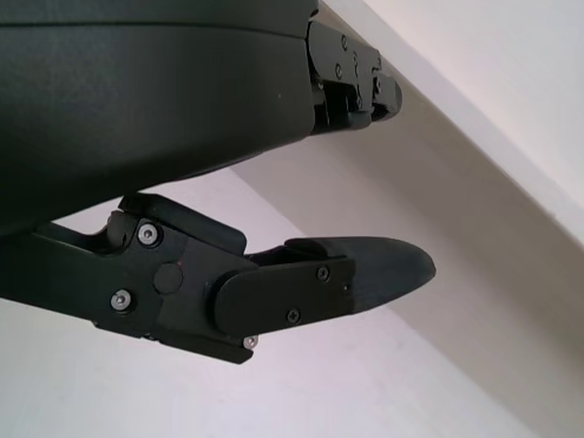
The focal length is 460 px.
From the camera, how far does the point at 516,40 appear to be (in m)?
0.393

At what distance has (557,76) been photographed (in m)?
0.394

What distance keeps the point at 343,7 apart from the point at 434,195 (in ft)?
0.595

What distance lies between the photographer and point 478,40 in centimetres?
39.5

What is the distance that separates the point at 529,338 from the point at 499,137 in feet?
0.628

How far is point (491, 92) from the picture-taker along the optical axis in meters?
0.399

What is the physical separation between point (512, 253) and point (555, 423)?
0.160 m

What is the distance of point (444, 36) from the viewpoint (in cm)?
39.6

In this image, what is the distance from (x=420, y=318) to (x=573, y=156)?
0.619ft

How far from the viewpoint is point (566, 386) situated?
1.423 feet

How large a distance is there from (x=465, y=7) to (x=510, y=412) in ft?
1.157

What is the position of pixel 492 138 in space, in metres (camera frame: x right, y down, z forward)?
(0.158, -0.063, 0.373)

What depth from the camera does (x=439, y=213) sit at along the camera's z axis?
432 mm

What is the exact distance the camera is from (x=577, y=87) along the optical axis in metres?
0.394

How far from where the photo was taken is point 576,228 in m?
0.377

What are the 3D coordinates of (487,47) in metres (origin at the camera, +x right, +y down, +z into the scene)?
(0.163, -0.143, 0.395)

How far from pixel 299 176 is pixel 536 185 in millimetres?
194

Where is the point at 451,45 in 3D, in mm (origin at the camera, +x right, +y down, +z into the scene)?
(133, -146, 397)
